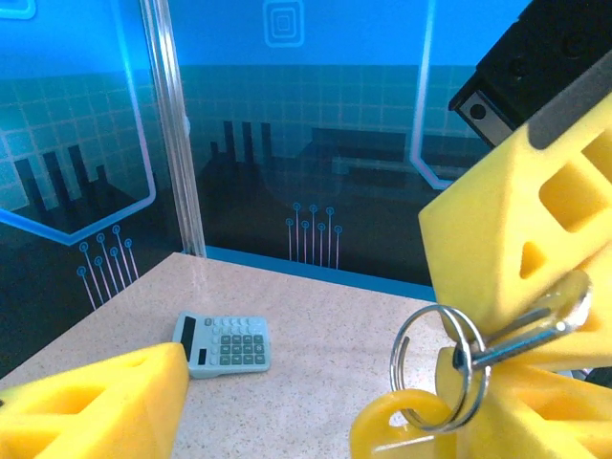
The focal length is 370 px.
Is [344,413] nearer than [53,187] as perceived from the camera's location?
Yes

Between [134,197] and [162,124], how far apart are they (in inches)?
6.52

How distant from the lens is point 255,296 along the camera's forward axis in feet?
2.361

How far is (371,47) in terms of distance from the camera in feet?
1.994

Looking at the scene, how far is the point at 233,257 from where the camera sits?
2.925 ft

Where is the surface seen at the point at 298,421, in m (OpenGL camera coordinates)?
(-0.009, -0.247, -0.476)

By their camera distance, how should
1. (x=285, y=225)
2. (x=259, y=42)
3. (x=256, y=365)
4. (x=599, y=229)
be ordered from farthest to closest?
(x=285, y=225), (x=259, y=42), (x=256, y=365), (x=599, y=229)

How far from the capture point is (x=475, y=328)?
0.210ft

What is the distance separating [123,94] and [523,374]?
30.34 inches

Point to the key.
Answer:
(421, 446)

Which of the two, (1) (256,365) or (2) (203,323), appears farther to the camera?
(2) (203,323)

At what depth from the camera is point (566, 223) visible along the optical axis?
7.2 centimetres

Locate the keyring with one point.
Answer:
(440, 368)

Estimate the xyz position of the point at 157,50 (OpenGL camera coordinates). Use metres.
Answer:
(-0.288, 0.346, -0.714)

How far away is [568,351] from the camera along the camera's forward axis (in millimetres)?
61

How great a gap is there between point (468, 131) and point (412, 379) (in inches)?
15.75

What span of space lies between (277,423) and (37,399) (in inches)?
18.30

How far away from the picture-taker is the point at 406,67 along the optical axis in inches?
23.68

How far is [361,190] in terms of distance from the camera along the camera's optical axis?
28.41 inches
